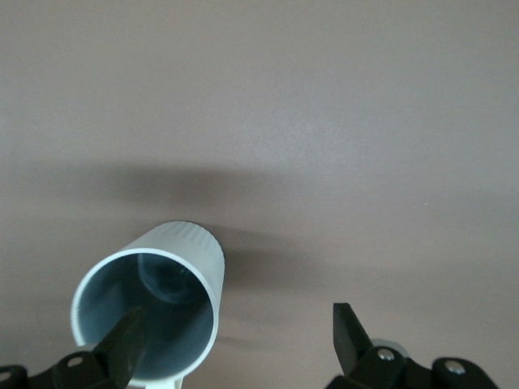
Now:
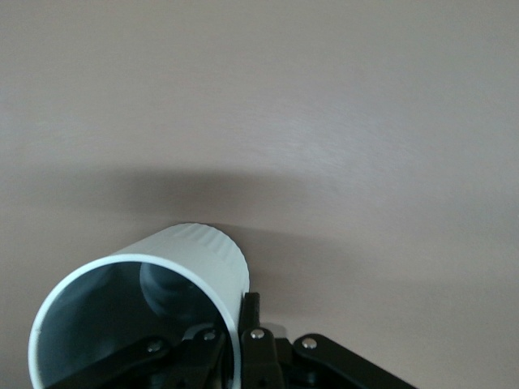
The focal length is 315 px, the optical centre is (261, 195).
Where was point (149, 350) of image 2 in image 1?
on the gripper
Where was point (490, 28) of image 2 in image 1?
[398, 51]
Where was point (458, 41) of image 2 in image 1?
[374, 60]
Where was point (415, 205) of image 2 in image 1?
[342, 192]
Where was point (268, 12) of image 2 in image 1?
[220, 35]
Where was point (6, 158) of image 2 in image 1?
[2, 156]
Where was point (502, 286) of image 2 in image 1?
[412, 256]
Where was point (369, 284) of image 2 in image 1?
[306, 256]
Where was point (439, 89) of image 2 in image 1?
[359, 99]
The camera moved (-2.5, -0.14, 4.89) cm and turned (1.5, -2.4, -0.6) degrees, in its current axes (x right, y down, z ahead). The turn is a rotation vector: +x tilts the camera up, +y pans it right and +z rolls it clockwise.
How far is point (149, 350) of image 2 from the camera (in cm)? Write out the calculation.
Match in image 1: it moves with the camera, so can't triangulate
Depth by eye ≈ 10.7 cm
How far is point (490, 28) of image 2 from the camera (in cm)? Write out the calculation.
Match in image 1: (398, 51)
Lens distortion: small
Corrected for the turn = (398, 51) rotated by (-1.5, 2.4, 0.6) degrees = (414, 60)
Parallax in x = 414 − 490 = -76 px
Pixels from centre = 414 − 261 = 153 px
Depth = (focal length × move right − pixels from centre × move ahead) / parallax = (315 × (-2.5) − 153 × 4.89) / (-76) = (-787.5 − 748.17) / (-76) = -1535.67 / (-76) = 20.2 cm
